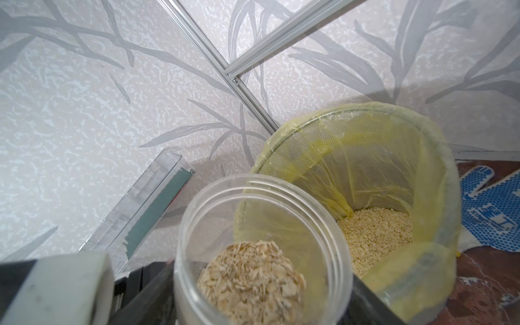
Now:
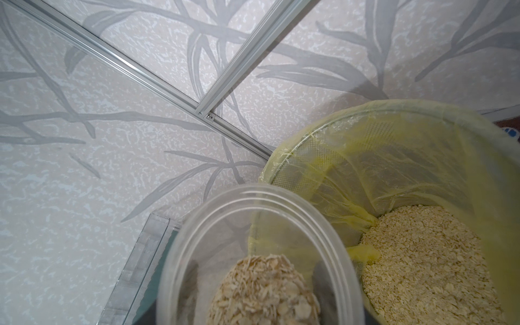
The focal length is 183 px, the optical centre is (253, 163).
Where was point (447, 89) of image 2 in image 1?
[450, 119]
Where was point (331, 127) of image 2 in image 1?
[336, 115]
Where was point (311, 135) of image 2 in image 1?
[319, 118]
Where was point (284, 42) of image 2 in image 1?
[322, 31]
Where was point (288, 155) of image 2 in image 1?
[296, 130]
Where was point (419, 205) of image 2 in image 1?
[391, 209]
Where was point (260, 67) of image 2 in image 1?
[294, 47]
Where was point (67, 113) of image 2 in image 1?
[114, 36]
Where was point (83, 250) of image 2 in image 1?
[105, 159]
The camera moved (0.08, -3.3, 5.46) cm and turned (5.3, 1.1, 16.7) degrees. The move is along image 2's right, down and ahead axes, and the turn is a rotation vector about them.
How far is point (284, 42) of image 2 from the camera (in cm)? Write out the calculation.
Same point in image 1: (322, 31)
Lens distortion: small, but non-square pixels can throw off triangulation
Depth ≈ 33.9 cm
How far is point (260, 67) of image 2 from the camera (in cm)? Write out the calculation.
Same point in image 1: (294, 47)
Lens distortion: small, but non-square pixels can throw off triangulation
Depth ≈ 39.7 cm
